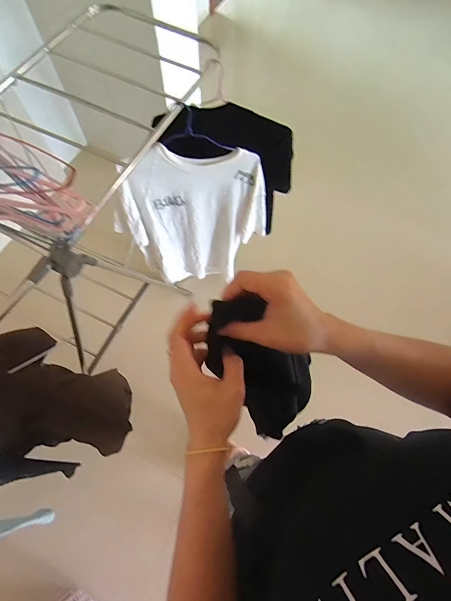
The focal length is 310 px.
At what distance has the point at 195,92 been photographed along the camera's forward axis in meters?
0.913

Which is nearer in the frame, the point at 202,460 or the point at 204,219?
the point at 202,460

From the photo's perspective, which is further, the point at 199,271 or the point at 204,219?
the point at 199,271

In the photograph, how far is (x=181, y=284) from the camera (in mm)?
1582

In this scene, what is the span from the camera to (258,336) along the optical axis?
0.290 m

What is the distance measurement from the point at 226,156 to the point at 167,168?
0.575 feet

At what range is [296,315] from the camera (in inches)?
11.29

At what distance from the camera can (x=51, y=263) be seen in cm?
57.7

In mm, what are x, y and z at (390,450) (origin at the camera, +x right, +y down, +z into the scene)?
(198, 180, 376)

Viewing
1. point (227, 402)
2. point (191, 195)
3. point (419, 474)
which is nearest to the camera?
point (227, 402)

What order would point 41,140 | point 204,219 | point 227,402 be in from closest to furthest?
1. point 227,402
2. point 41,140
3. point 204,219

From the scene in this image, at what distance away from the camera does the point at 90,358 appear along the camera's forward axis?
962 mm

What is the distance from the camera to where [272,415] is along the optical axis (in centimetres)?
84.6

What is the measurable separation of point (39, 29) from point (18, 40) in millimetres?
121

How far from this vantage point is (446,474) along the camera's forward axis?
353mm

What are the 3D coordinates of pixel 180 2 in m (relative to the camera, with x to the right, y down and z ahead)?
(-0.196, -1.310, 1.378)

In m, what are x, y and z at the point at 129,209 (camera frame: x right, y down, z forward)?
(-0.315, -0.298, 1.026)

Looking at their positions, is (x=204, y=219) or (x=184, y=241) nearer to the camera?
(x=204, y=219)

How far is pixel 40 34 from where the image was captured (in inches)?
58.58

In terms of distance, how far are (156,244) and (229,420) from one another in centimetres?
104.6

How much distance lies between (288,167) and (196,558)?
112.9 cm

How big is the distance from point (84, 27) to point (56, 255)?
754mm

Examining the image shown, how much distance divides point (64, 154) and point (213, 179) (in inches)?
17.10
